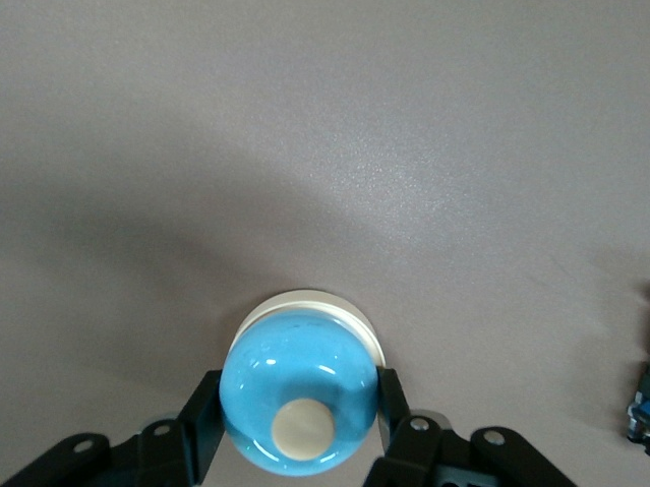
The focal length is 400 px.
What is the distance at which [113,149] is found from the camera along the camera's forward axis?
14.3 centimetres

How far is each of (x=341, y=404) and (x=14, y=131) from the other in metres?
0.148

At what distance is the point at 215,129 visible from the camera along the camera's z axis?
0.478 feet

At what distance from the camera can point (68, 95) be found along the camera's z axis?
5.48 inches

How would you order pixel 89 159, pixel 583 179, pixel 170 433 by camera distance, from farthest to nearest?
pixel 583 179 → pixel 89 159 → pixel 170 433

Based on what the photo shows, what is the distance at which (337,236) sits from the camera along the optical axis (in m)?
0.155

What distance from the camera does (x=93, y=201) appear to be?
0.474 feet

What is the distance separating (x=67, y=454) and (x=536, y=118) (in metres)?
0.193

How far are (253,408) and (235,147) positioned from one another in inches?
3.61

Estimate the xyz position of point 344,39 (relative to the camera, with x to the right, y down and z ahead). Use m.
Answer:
(0.007, -0.076, 0.146)

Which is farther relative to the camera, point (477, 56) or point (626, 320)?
point (626, 320)

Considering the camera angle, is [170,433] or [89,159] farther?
[89,159]

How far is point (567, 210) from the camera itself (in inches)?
6.45

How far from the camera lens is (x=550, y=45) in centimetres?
15.4

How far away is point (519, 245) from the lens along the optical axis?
0.164 meters

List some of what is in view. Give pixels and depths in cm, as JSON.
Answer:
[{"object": "blue bell", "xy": [297, 370], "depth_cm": 12.5}]

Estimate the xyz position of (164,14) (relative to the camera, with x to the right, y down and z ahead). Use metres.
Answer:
(-0.057, -0.081, 0.139)

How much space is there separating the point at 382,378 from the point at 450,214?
0.230 feet
